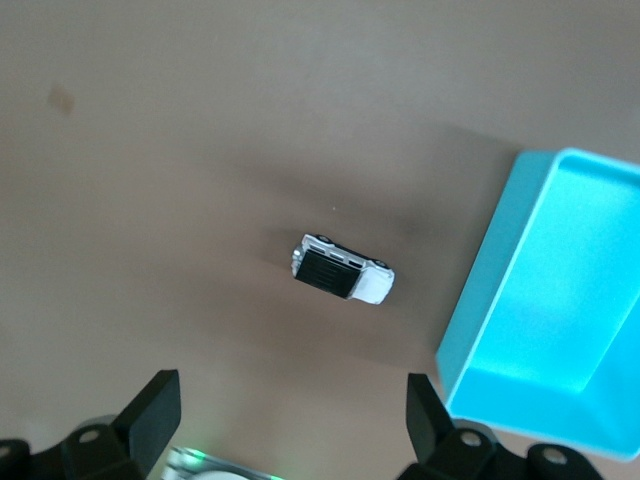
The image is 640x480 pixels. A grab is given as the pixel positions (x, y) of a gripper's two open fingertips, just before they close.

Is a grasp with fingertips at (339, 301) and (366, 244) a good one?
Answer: Yes

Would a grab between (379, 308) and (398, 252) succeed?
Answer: No

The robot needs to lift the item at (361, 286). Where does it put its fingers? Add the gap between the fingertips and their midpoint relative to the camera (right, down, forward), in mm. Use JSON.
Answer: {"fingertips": [[325, 294], [346, 235]], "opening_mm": 83, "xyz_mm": [17, 30, 481]}

